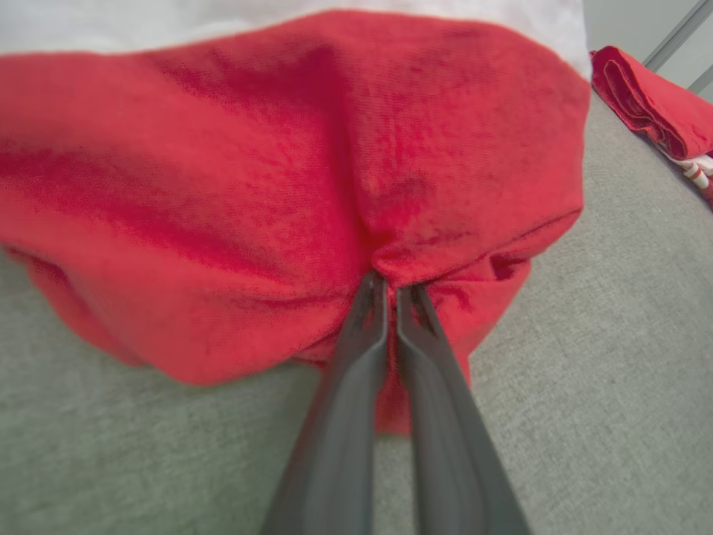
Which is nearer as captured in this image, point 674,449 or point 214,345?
point 214,345

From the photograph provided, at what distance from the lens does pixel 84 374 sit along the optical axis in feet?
0.315

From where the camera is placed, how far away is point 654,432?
0.135 m

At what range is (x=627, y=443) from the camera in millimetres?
130

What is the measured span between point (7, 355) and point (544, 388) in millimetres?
158

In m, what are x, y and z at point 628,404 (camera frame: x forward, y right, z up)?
(0.137, 0.111, -0.057)

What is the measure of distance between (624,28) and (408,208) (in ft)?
3.362

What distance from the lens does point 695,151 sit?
0.803 ft

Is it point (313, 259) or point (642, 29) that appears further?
point (642, 29)

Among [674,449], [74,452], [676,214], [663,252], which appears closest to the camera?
[74,452]

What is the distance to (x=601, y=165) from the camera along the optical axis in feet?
0.718

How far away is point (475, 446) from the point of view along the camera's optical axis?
2.25 inches

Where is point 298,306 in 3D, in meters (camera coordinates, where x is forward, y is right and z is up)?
(0.103, -0.016, -0.010)

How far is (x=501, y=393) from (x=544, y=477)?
1.16 inches

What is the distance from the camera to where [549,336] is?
0.140 metres

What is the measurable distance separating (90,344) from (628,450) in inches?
7.10

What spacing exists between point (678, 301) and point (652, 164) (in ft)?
0.422

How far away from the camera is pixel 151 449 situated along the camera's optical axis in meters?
0.093

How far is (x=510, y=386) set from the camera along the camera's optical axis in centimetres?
12.6

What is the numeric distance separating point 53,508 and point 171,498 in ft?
0.076

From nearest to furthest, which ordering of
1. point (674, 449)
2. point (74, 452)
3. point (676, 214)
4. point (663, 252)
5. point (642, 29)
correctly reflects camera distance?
point (74, 452) < point (674, 449) < point (663, 252) < point (676, 214) < point (642, 29)

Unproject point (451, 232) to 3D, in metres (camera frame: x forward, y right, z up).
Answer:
(0.100, 0.027, 0.010)

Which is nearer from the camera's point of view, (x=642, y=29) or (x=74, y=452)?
(x=74, y=452)
